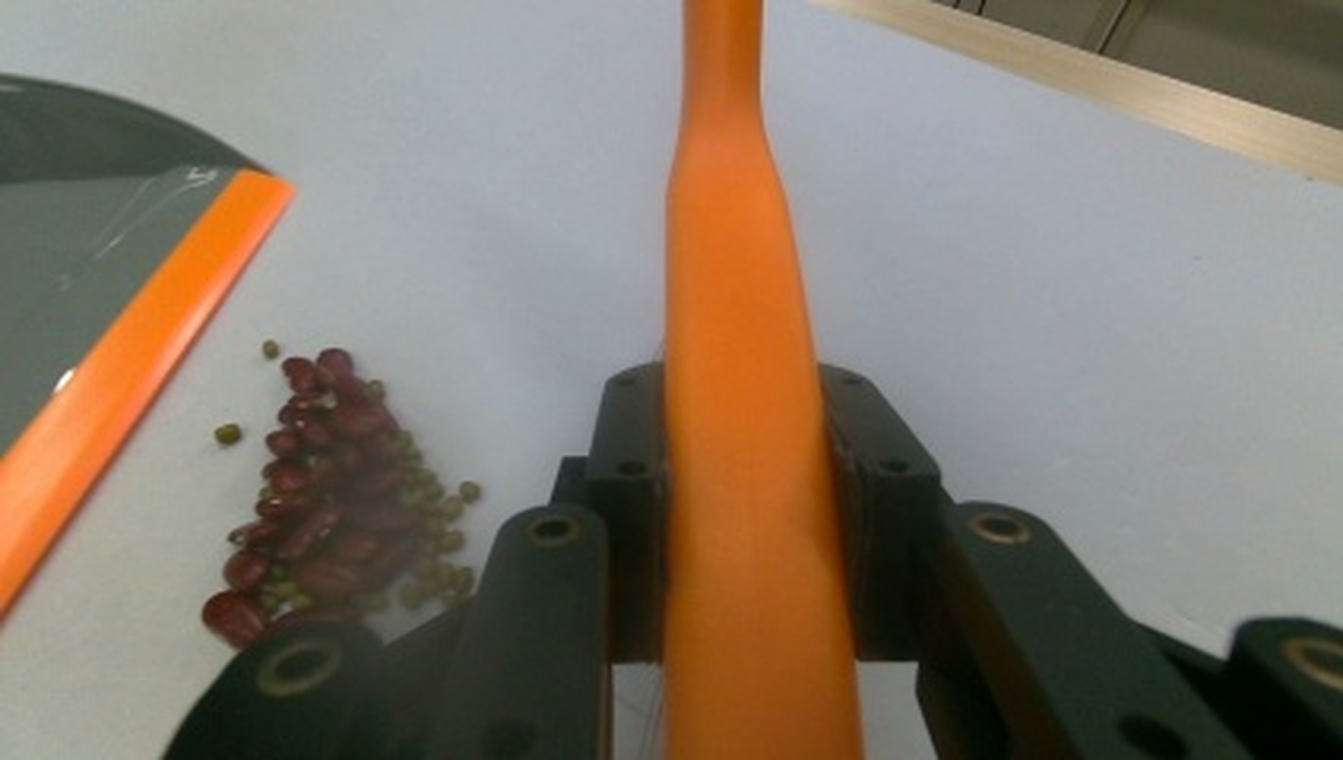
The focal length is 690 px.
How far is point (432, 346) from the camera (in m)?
0.191
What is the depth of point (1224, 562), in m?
0.162
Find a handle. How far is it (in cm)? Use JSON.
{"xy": [736, 318], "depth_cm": 10.2}
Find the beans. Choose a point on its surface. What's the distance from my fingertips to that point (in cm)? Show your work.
Where the fingertips would meet: at (725, 418), depth ≈ 11.2 cm
Beans: at (327, 482), depth ≈ 15.2 cm
Forward = object depth - fingertip depth = 15.2 - 11.2 = 4.0 cm
Right of the fingertips ≈ -8.5 cm
Down from the fingertips ≈ 1.7 cm
Straight-line distance = √(forward² + right² + down²) = √(4.0² + (-8.5)² + 1.7²) = 9.5 cm
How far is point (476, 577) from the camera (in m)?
0.151
